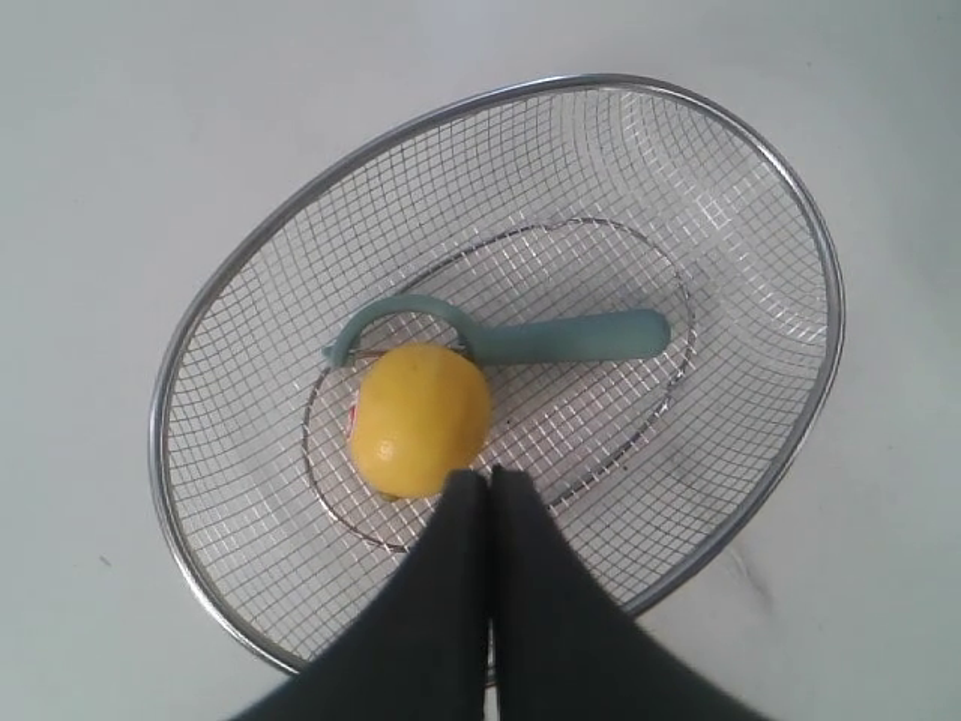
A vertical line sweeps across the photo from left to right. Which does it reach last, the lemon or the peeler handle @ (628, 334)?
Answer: the peeler handle
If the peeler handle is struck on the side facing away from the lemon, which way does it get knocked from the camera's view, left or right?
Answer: left
